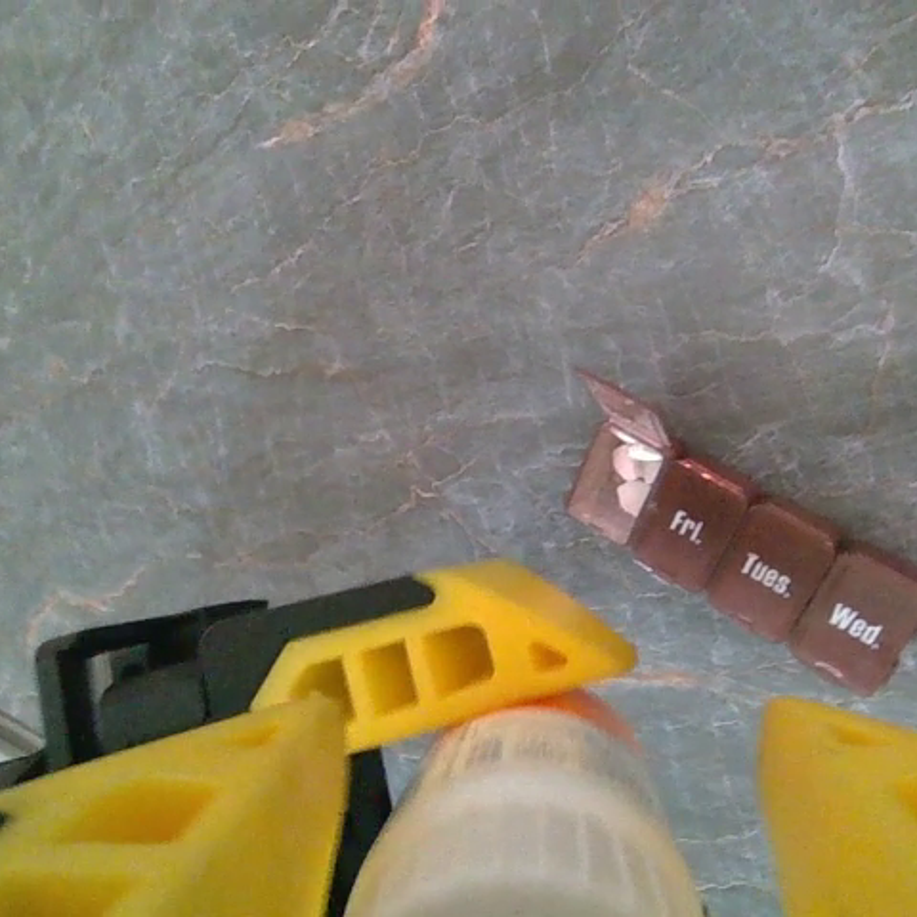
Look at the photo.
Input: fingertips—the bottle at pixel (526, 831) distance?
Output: 0.019 meters
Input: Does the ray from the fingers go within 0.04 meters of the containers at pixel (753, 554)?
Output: no
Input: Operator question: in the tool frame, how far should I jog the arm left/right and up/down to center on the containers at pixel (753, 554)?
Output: 0.062 meters right; 0.056 meters down
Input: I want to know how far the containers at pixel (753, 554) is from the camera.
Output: 0.228 meters
